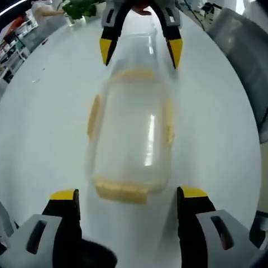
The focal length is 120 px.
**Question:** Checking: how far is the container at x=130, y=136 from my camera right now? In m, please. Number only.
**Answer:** 0.161

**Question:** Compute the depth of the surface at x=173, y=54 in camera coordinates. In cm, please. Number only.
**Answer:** 14.1

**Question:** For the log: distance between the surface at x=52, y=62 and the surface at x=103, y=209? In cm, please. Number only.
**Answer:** 46.4

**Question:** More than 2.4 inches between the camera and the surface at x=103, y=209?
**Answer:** Yes.

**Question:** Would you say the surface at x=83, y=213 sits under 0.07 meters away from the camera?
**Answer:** No.

